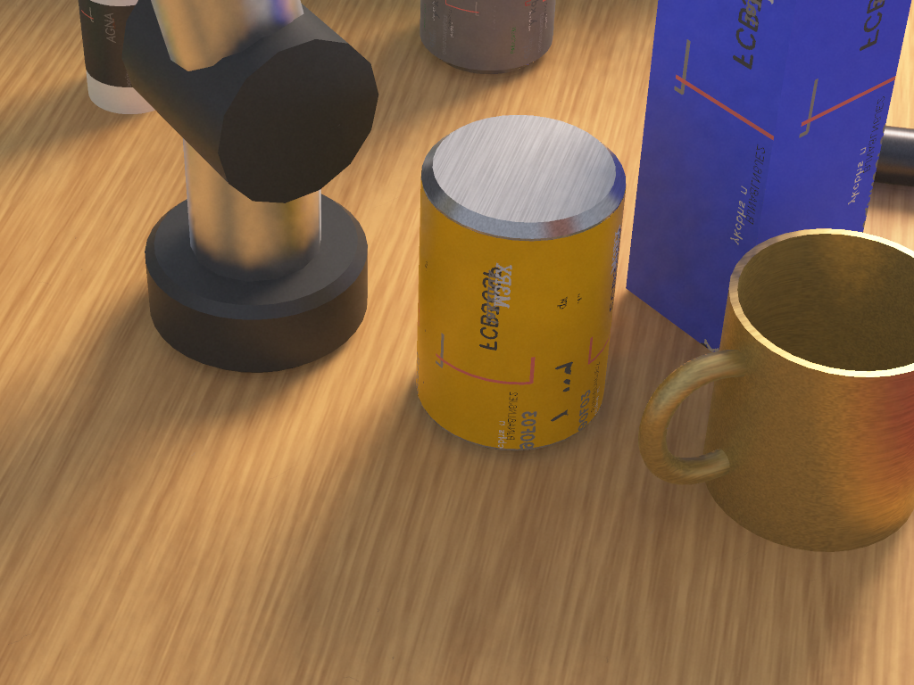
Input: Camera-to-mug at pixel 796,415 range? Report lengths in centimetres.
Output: 68.2
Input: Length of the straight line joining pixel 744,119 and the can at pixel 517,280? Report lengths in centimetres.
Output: 11.0
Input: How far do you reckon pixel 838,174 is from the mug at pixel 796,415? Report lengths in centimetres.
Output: 12.6
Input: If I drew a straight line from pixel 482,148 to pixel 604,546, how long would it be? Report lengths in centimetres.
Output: 15.2
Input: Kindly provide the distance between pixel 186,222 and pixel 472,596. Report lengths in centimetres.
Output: 20.7
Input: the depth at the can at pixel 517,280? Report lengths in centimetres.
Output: 69.6
